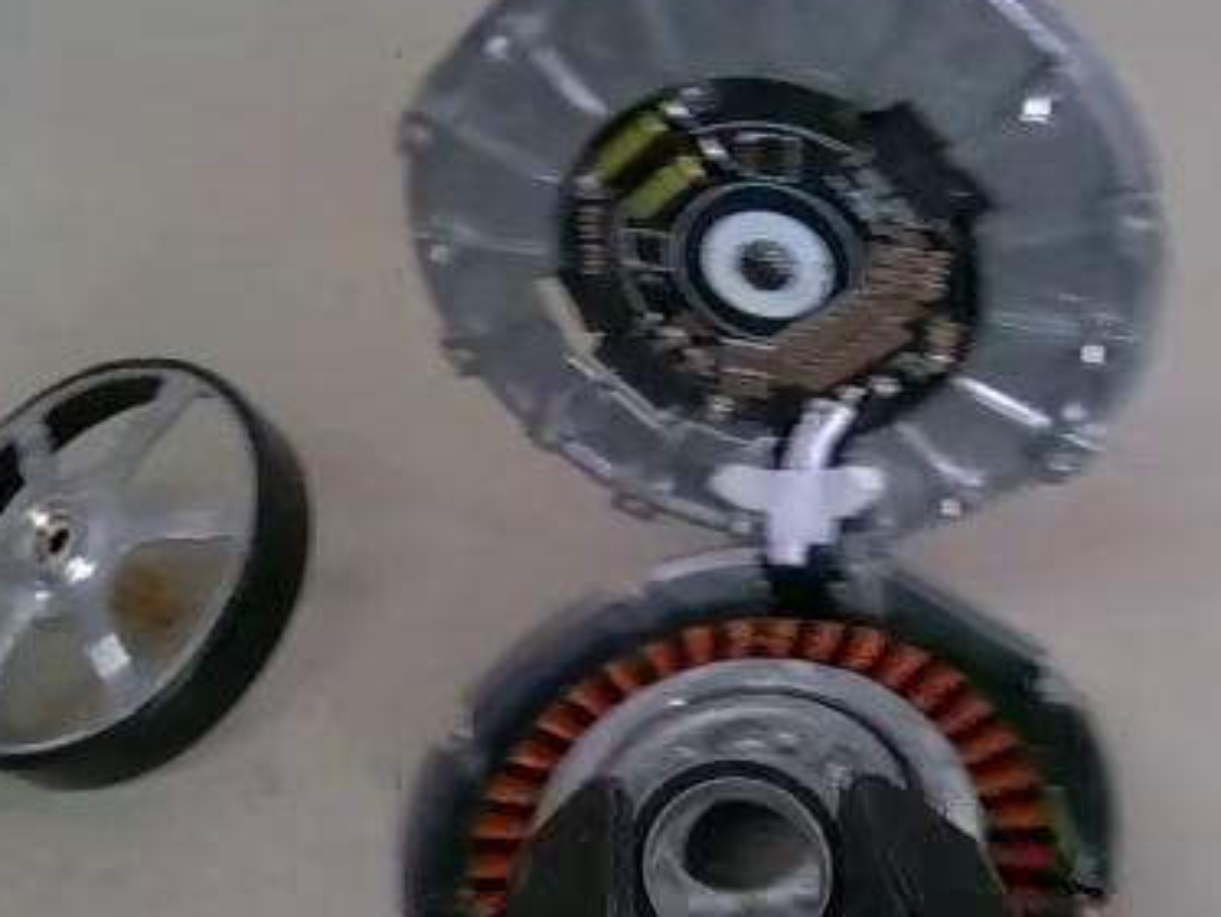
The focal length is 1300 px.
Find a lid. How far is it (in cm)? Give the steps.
Location: (781, 194)
Edges: (412, 213), (1157, 213)
Size in the image = 1157 - 412 = 745 px
True size ≈ 8.6 cm
Depth = focal length * true size / size in the image = 1300 * 8.6 / 745 = 15.0 cm
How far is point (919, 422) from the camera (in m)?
0.169
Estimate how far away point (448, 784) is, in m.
0.184
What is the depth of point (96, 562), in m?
0.228
